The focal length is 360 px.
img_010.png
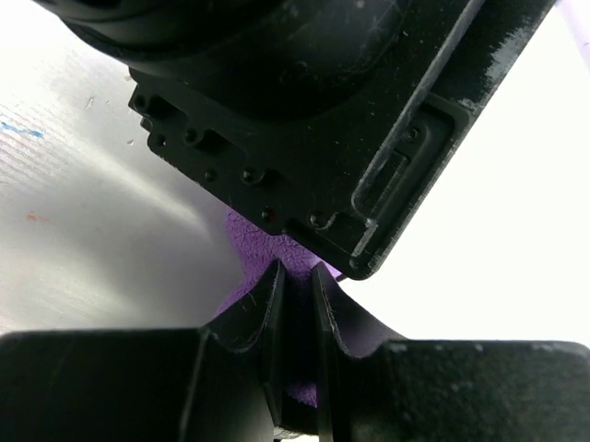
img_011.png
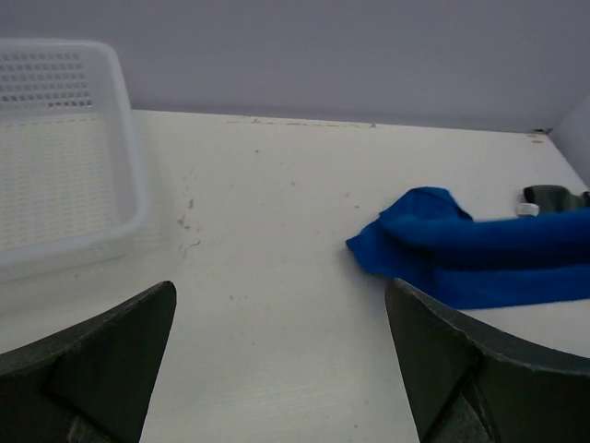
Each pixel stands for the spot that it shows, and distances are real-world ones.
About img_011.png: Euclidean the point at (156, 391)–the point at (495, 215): 59 centimeters
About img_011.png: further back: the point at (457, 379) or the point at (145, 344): the point at (145, 344)
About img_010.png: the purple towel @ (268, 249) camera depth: 14 centimeters
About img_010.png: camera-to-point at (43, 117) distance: 15 centimeters
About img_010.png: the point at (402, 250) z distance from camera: 28 centimeters
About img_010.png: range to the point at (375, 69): 7 centimeters
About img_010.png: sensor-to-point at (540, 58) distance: 49 centimeters
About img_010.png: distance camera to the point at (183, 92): 9 centimeters
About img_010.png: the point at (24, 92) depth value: 15 centimeters
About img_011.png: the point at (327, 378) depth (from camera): 41 centimeters
